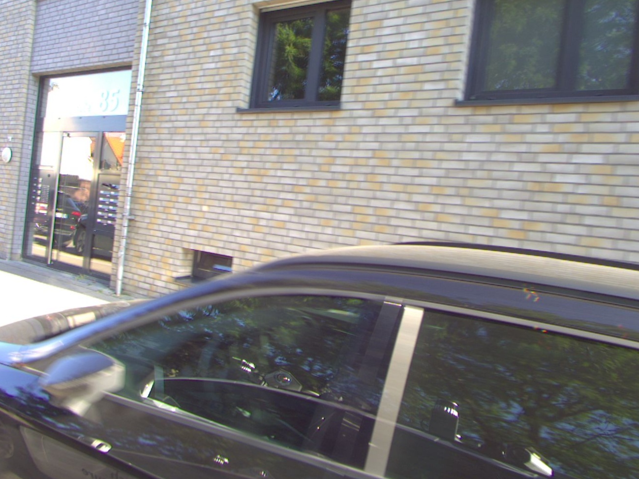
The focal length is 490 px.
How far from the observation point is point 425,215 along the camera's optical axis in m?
4.69

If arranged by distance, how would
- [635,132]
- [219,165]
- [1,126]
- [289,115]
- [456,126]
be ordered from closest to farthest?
[635,132], [456,126], [289,115], [219,165], [1,126]

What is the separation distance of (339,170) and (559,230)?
7.01 feet

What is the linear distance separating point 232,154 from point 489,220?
3.07 metres

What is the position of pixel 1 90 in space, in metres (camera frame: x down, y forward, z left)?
(-2.73, 8.84, 6.05)

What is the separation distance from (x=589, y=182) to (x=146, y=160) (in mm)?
5338

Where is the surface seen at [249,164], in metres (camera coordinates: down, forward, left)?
(-0.86, 5.76, 0.85)

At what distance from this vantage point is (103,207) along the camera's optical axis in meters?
7.46

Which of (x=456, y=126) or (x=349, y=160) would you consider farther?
(x=349, y=160)

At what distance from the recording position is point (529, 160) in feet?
14.0

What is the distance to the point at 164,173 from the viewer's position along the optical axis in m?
6.52

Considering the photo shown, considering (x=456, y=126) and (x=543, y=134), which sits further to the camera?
(x=456, y=126)

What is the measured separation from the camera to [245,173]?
582 centimetres

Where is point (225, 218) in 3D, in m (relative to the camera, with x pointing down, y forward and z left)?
(-0.25, 5.92, 1.17)

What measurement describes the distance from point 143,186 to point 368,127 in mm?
3453

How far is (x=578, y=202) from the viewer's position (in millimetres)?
4086

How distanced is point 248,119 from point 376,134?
1.70 metres

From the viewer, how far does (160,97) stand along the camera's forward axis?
6.59 meters

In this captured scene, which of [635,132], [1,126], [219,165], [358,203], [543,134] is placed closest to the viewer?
[635,132]

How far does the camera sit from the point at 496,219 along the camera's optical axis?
14.4ft

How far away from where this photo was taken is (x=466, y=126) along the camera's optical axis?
454 centimetres

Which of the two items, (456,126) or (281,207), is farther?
(281,207)

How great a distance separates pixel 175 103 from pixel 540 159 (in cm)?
452
